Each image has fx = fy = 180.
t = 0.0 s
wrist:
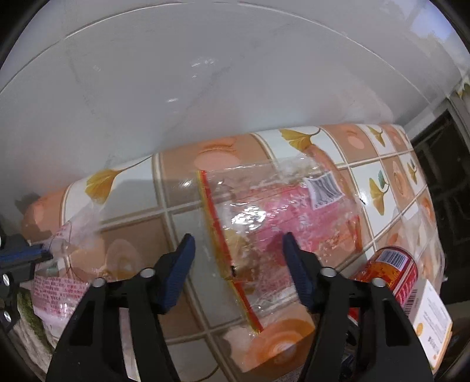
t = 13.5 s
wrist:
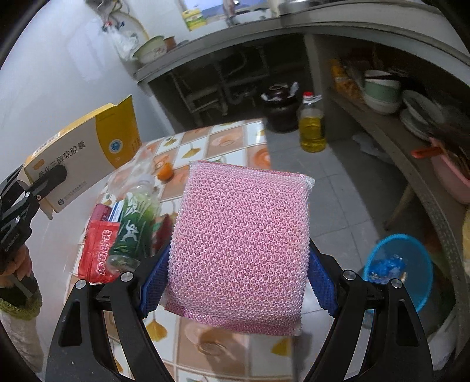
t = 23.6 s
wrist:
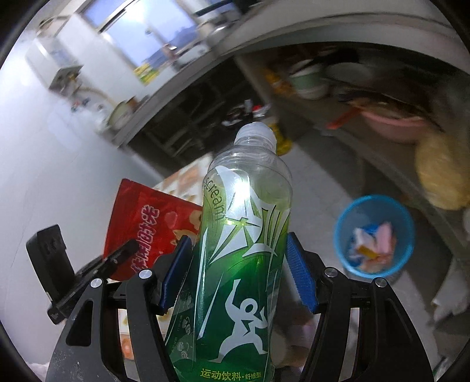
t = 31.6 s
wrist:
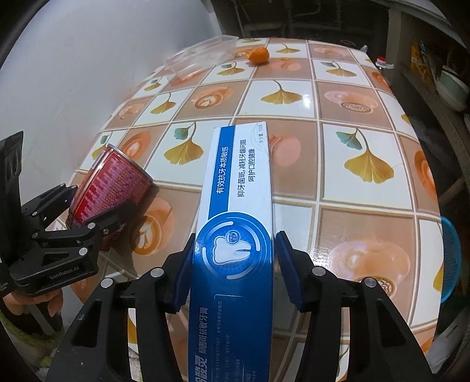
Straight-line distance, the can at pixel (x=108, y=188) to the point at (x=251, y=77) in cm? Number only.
25.5
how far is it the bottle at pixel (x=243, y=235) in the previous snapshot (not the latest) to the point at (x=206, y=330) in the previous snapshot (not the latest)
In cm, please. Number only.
5.3
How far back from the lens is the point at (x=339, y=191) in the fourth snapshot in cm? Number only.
13.2
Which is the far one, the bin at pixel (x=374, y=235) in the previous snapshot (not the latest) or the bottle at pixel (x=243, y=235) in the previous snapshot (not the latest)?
bin
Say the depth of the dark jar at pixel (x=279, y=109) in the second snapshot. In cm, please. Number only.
101.1
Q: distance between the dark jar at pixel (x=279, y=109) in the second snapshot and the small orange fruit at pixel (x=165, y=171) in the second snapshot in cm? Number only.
88.5
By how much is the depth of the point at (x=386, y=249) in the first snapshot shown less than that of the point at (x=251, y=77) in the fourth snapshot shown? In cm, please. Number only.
12.5
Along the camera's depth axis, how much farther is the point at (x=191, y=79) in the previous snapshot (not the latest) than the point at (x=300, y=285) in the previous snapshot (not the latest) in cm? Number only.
87.7
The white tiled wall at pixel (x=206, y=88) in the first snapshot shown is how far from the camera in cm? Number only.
12.3
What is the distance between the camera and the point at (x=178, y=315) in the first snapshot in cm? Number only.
10.0
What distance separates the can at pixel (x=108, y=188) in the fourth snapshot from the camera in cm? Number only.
12.6
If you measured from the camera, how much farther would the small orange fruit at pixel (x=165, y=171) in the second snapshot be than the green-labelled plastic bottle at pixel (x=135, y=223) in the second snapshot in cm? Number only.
12.5
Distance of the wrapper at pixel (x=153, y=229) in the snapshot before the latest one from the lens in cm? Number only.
21.2
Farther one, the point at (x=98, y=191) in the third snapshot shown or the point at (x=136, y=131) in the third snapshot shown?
point at (x=136, y=131) in the third snapshot shown
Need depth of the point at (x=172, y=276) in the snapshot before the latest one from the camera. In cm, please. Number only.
7.3
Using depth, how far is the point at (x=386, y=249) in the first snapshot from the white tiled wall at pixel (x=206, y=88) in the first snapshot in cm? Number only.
21.2
